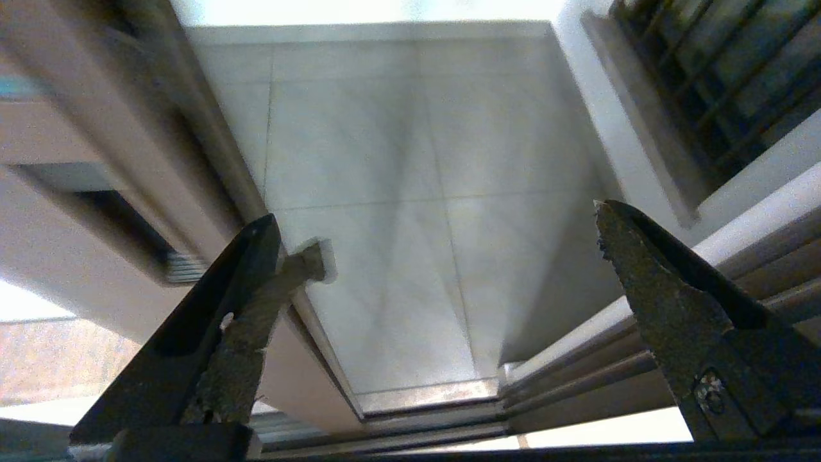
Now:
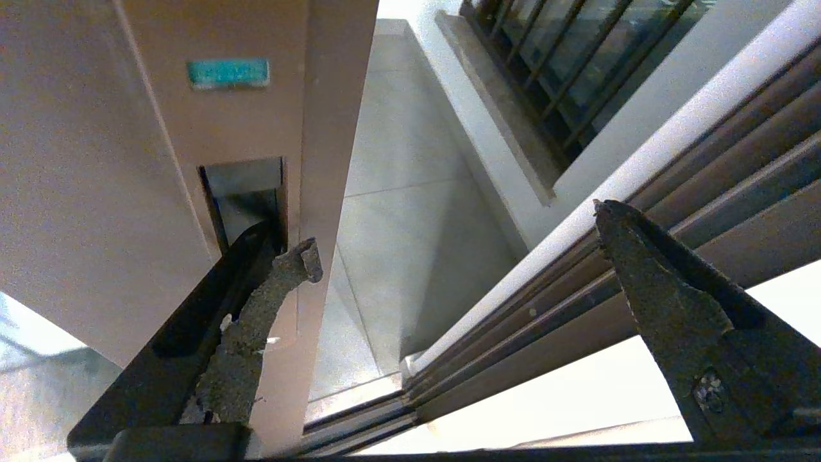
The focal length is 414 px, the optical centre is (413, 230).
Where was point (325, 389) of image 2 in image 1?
[420, 380]
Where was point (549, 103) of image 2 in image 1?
[705, 113]
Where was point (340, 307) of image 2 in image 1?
[445, 302]
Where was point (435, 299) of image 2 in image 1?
[543, 311]
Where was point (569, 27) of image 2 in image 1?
[744, 26]
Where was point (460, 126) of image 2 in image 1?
[594, 134]
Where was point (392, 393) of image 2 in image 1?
[484, 398]
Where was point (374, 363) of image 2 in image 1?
[472, 364]
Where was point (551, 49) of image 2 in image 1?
[718, 51]
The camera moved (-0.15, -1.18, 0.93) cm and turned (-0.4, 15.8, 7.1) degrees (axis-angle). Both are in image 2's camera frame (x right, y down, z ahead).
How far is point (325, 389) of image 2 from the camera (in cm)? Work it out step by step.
In image 1: (420, 380)
Lens distortion: small
Corrected for the turn = (420, 380) rotated by (0.4, -15.8, -7.1) degrees = (323, 386)
Shift in y = 386 − 389 = -3 px, too small to triangulate
Depth by eye ≈ 108.3 cm
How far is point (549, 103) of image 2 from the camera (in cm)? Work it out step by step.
In image 1: (705, 113)
Lens distortion: small
Corrected for the turn = (705, 113) rotated by (0.4, -15.8, -7.1) degrees = (546, 101)
Shift in x = 546 − 549 = -3 px, too small to triangulate
Depth by eye ≈ 130.5 cm
